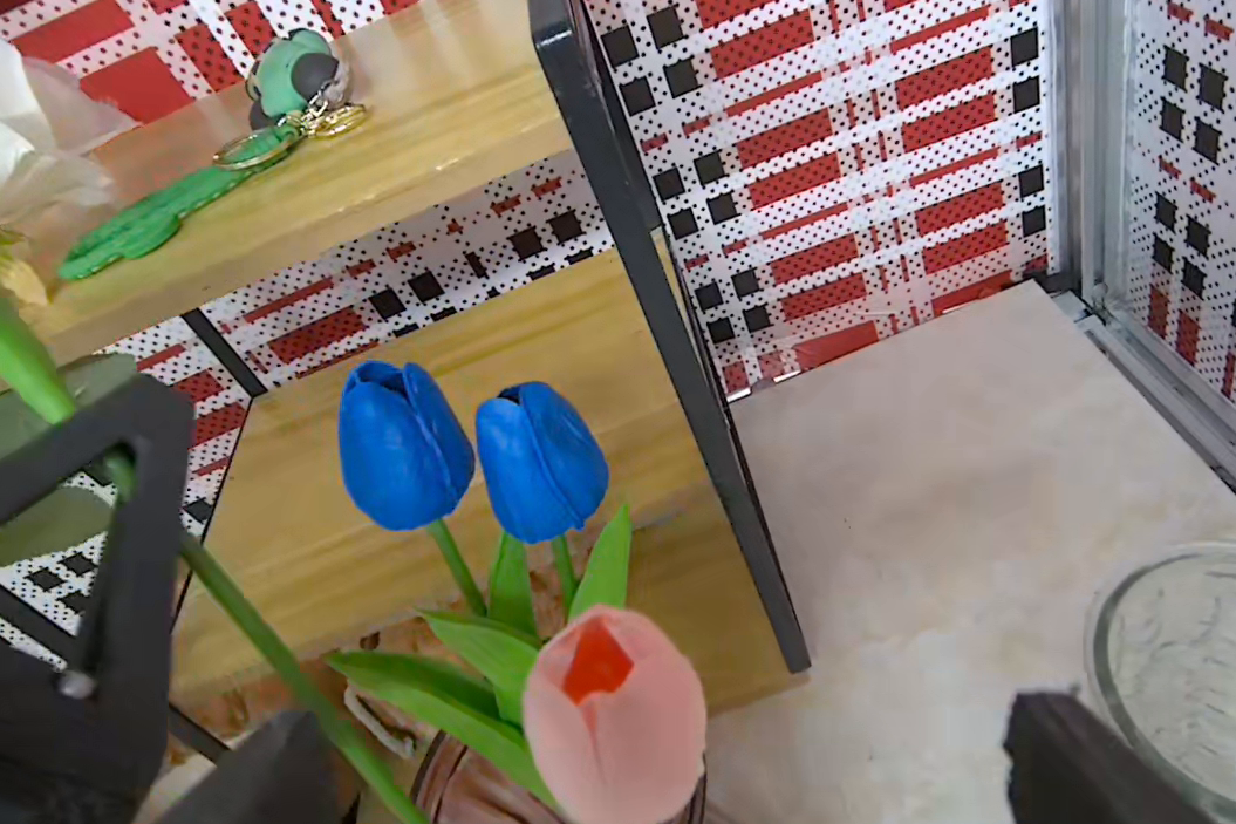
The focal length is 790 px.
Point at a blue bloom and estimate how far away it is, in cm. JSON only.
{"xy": [543, 460], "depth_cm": 21.8}
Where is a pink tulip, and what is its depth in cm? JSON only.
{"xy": [621, 797], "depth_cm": 13.9}
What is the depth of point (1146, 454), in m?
0.483
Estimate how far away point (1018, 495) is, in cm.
49.0
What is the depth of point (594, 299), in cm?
47.3
